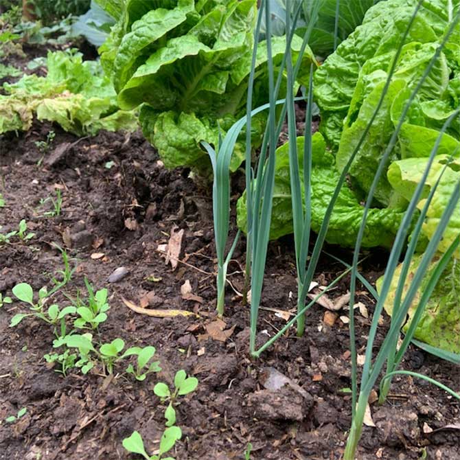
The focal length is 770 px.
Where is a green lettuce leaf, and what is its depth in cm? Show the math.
Position in the image: (320, 202)
Endpoints: (245, 192), (395, 233)
Size in pixels = sqrt((395 - 245)^2 + (233 - 192)^2) = 156 px
Physical size ≈ 15.9 cm
Distance from the camera = focal length * physical size / size in pixels = 770 * 15.9 / 156 = 78.5 cm
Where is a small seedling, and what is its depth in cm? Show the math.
Position in the image: (40, 307)
Endpoints: (12, 292), (64, 318)
Size in pixels = sqrt((64 - 12)^2 + (318 - 292)^2) = 58 px
Physical size ≈ 5.8 cm
Distance from the camera = focal length * physical size / size in pixels = 770 * 5.8 / 58 = 77.0 cm
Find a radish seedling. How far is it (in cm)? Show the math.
Position in the image: (178, 391)
Endpoints: (165, 424), (185, 371)
Size in pixels = sqrt((185 - 165)^2 + (424 - 371)^2) = 57 px
Physical size ≈ 5.0 cm
Distance from the camera = focal length * physical size / size in pixels = 770 * 5.0 / 57 = 67.5 cm
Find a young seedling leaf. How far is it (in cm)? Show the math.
Position in the image: (79, 342)
Endpoints: (66, 338), (93, 347)
Size in pixels = sqrt((93 - 66)^2 + (347 - 338)^2) = 28 px
Physical size ≈ 2.6 cm
Distance from the camera = focal length * physical size / size in pixels = 770 * 2.6 / 28 = 71.5 cm
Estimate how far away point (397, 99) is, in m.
0.718
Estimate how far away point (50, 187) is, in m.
1.033
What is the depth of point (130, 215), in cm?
94.8
